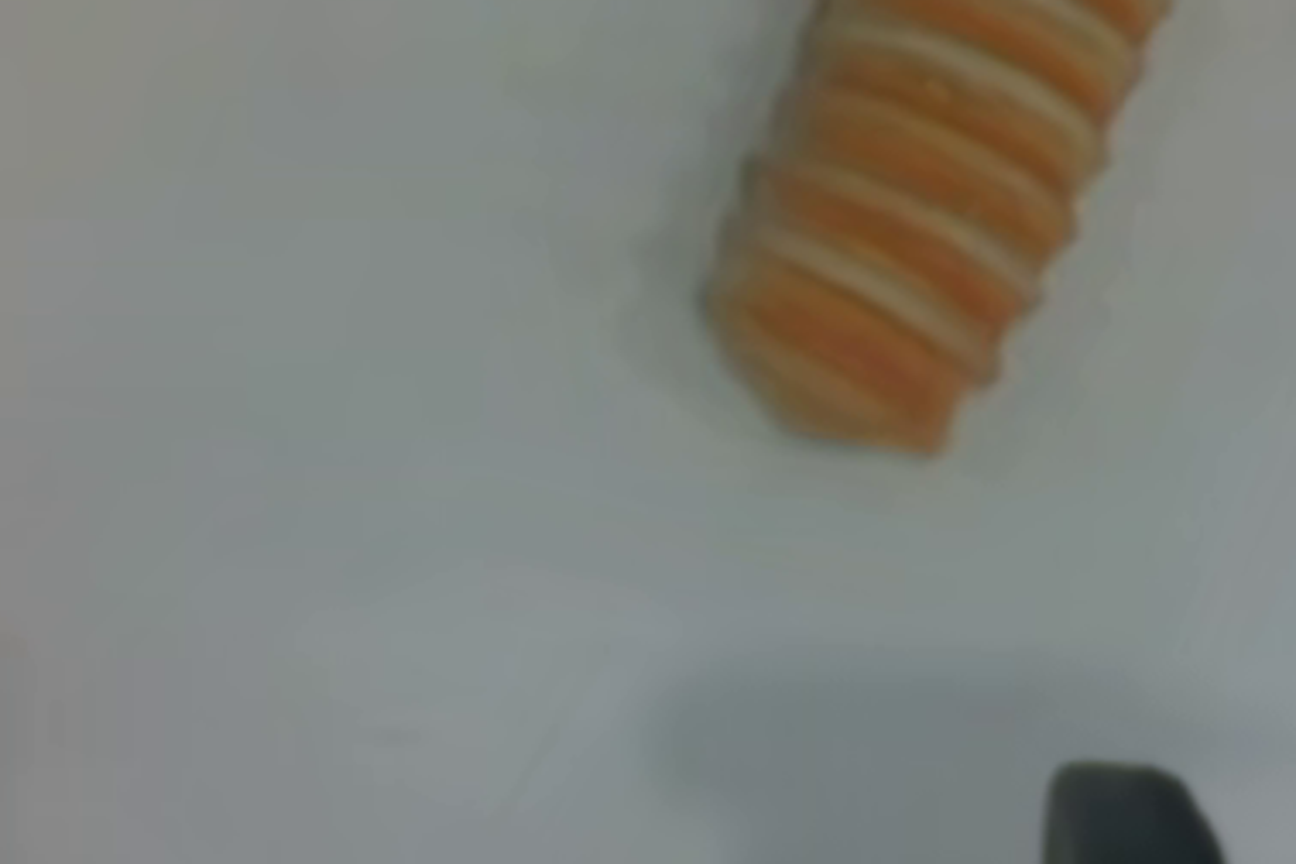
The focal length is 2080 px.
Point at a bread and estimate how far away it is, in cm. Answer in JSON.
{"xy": [996, 5], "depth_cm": 38.4}
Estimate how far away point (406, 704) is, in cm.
40.0
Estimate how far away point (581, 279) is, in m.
0.415
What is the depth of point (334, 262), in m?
0.412
